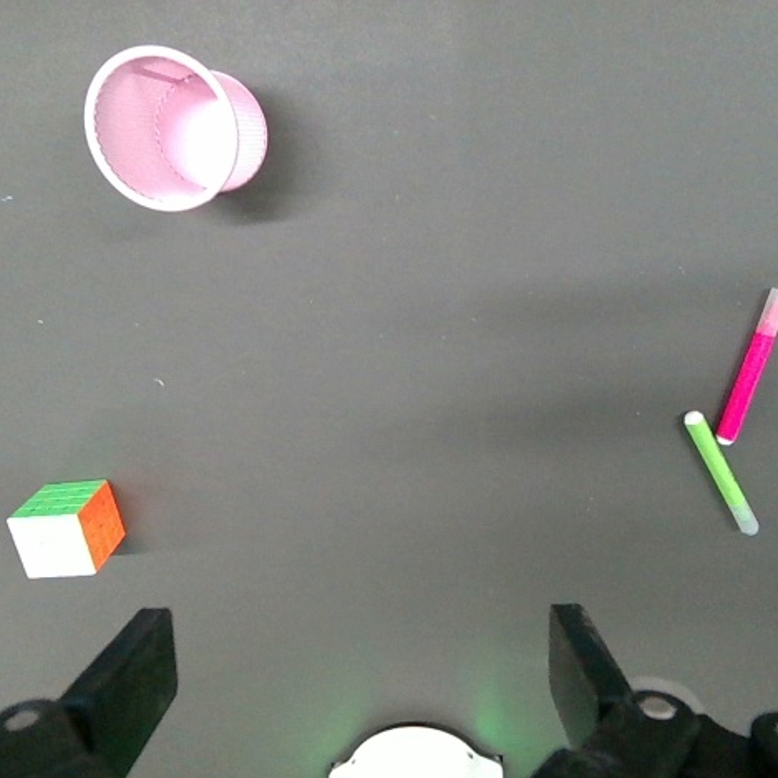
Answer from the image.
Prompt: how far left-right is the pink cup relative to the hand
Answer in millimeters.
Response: left 155

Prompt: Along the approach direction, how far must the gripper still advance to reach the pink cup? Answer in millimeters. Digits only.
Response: 318

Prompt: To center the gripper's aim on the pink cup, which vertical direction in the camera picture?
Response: up

